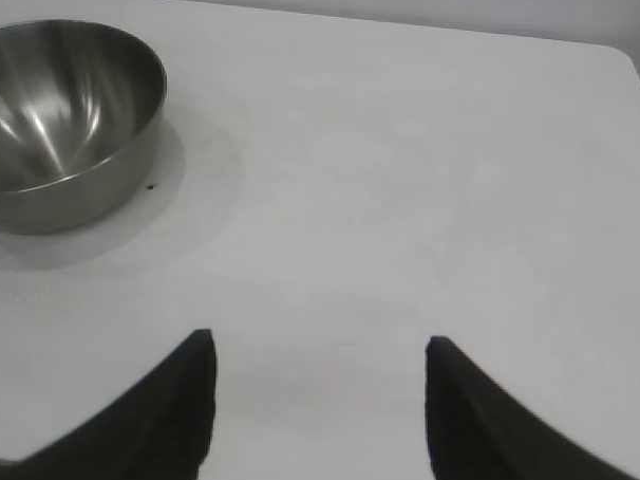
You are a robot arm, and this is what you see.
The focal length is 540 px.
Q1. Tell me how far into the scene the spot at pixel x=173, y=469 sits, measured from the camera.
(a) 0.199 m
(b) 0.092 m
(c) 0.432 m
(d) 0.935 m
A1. (b)

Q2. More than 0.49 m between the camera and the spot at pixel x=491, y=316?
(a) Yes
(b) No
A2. (b)

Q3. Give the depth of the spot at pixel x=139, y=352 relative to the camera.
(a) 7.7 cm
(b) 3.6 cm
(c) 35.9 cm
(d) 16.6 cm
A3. (c)

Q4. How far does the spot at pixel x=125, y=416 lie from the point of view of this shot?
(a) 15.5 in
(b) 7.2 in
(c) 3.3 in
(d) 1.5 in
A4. (c)

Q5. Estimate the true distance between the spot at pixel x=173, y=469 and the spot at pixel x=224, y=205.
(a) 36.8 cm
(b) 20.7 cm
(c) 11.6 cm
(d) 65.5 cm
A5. (a)

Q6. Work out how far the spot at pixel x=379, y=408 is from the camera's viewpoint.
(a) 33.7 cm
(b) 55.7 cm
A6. (a)

